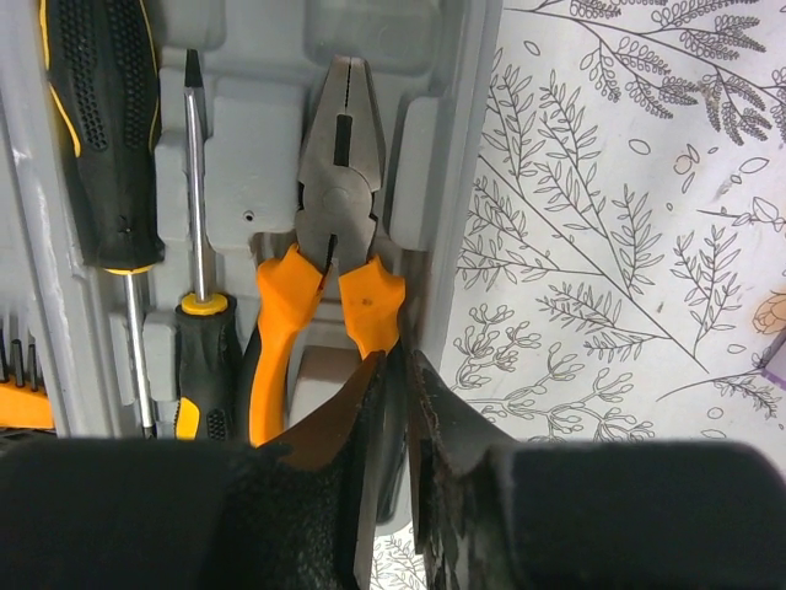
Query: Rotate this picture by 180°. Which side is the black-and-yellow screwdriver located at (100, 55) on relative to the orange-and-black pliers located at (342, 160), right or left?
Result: Right.
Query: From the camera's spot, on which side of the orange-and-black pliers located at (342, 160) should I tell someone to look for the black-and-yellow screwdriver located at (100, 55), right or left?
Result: Left.
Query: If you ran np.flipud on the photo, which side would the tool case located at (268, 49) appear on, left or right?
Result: Left.
